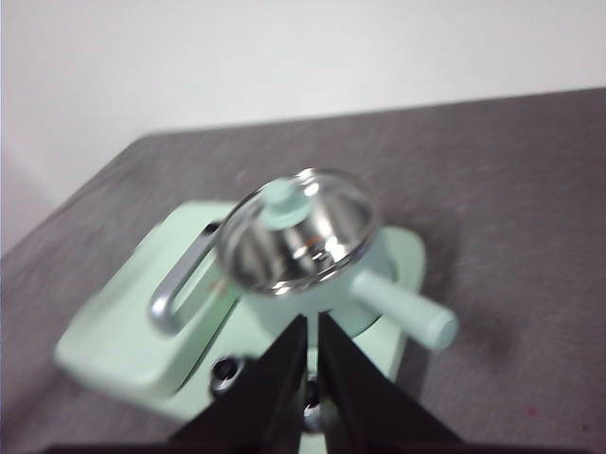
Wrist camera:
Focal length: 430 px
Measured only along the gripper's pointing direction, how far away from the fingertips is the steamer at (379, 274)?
22.4 cm in the pointing direction.
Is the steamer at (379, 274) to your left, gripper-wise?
no
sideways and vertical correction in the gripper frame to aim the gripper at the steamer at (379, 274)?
Move 5.9 cm right and 10.1 cm down.
